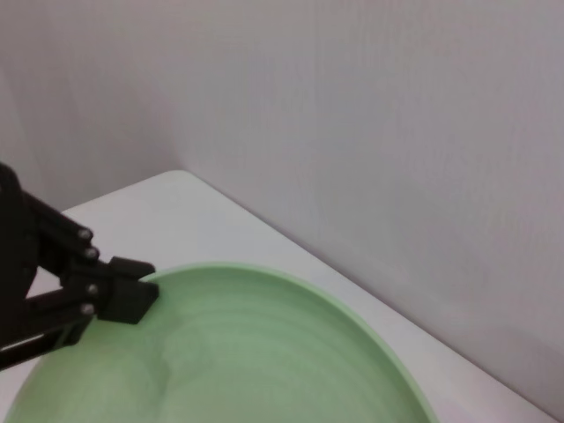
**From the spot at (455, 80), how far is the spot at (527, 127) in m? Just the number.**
0.056

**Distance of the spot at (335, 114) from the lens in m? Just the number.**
0.455

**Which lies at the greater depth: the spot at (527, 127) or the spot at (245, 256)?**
spot at (245, 256)

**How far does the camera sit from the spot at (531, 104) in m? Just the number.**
0.328

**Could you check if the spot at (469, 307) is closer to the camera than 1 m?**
yes

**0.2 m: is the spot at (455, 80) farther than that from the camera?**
yes

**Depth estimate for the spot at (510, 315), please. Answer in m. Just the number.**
0.414

